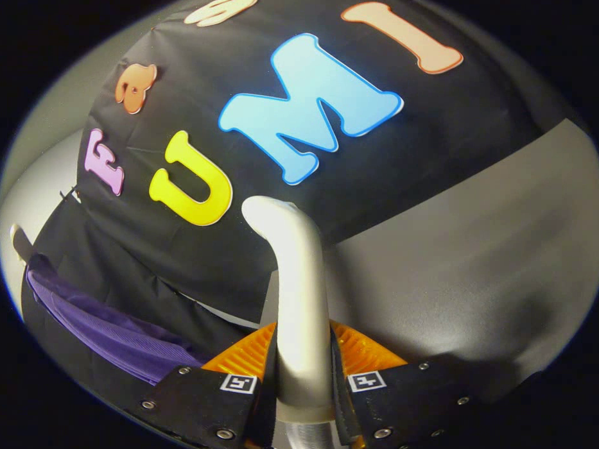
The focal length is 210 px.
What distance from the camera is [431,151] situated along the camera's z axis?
1.241ft

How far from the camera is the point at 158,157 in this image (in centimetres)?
54.4

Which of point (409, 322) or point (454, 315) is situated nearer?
point (454, 315)

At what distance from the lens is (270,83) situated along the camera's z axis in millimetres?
359

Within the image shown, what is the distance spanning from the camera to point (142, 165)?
1.859 feet

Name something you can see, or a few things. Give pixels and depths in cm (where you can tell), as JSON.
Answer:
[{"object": "purple ribbed garment", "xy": [101, 330]}, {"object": "garment steamer", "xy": [295, 275], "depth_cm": 12.6}]

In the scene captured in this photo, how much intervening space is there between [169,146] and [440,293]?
726mm

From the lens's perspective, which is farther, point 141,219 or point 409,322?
point 141,219

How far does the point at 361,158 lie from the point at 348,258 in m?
0.30

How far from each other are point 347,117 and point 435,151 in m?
0.21

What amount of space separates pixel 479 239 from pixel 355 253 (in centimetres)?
14.4

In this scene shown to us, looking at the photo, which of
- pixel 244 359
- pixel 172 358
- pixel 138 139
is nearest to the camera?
pixel 244 359

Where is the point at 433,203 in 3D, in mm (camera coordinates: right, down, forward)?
(147, -29, 199)

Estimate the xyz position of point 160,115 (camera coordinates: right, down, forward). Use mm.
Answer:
(-420, -387, 447)

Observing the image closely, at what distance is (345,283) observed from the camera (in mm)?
227

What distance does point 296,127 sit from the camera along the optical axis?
1.393 feet

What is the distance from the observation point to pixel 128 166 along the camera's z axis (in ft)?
1.87

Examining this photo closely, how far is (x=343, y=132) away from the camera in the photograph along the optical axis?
1.342 feet
